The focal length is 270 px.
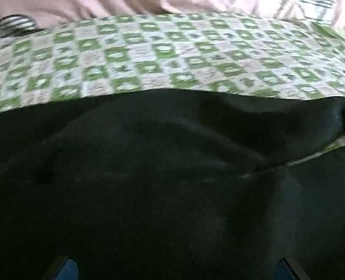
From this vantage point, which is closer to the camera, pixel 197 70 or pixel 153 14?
pixel 197 70

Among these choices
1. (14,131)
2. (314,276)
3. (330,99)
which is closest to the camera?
(314,276)

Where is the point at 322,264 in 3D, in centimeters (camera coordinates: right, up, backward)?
(10.1, -7.9, -14.3)

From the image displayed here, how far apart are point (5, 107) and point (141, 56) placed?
0.721ft

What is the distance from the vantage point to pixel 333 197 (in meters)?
0.189

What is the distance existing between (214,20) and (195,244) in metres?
0.542

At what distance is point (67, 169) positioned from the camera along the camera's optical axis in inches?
7.83

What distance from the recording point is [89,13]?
0.501 m

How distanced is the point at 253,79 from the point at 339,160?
19.1 centimetres

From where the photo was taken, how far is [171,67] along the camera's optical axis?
0.404 m

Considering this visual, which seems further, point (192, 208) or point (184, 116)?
point (184, 116)

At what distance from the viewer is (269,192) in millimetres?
194

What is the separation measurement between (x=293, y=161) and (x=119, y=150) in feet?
0.518

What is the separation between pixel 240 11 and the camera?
620 millimetres

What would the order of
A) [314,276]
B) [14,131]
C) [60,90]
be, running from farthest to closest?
[60,90] → [14,131] → [314,276]

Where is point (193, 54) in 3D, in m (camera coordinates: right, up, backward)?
(0.036, 0.148, -0.445)

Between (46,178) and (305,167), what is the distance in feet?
0.714

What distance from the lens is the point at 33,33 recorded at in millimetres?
472

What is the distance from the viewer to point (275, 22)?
606 mm

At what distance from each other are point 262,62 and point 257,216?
1.070ft

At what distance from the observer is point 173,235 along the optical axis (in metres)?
0.160

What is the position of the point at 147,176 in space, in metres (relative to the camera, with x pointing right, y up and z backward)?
(-0.020, -0.028, -0.206)

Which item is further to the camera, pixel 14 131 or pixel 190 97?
pixel 190 97
